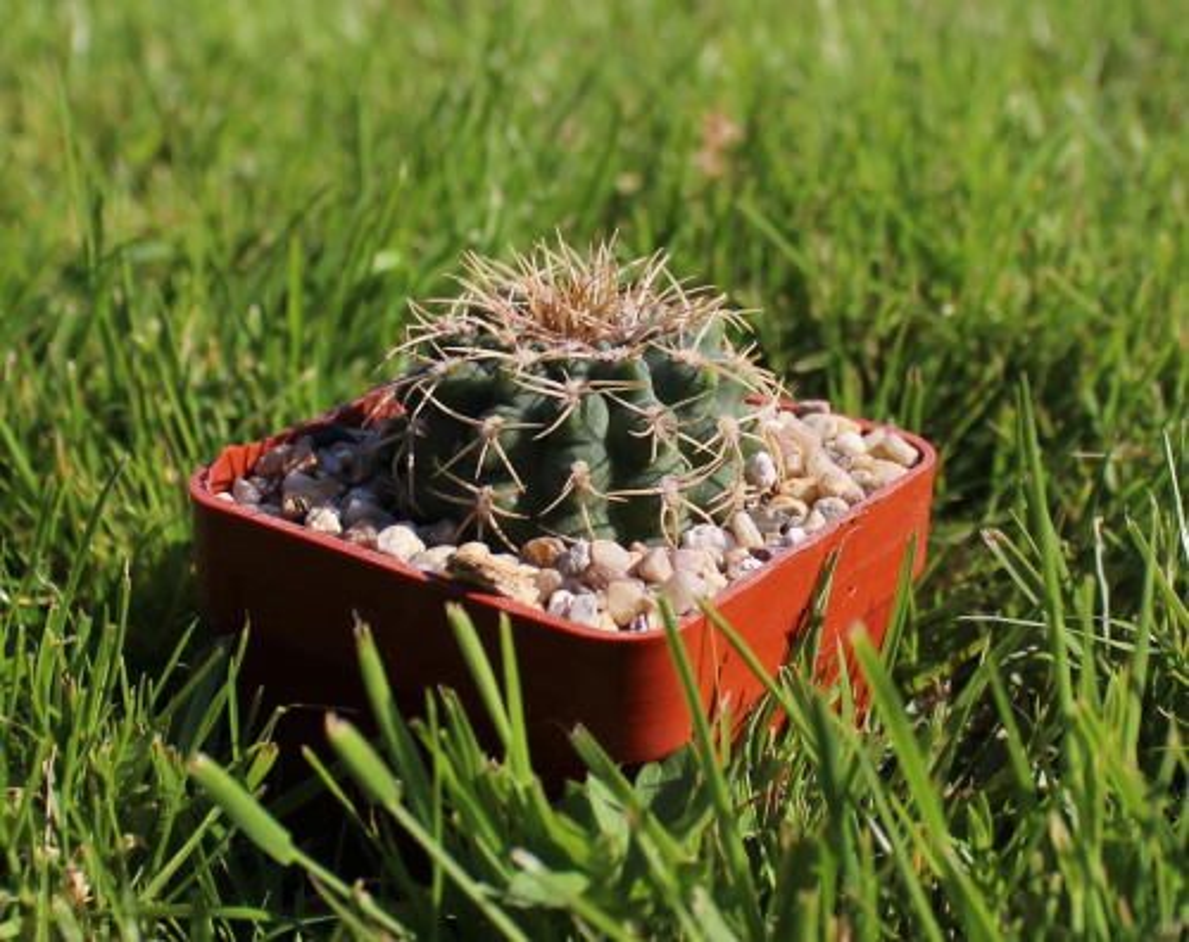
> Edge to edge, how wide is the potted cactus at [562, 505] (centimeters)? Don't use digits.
Six centimetres.
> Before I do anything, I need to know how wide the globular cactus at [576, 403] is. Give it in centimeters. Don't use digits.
Four centimetres.
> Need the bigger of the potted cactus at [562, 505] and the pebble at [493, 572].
The potted cactus.
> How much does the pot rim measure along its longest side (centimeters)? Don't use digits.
Eight centimetres.
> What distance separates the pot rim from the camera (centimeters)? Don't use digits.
Twenty-six centimetres.
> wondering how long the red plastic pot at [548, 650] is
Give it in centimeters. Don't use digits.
Eight centimetres.
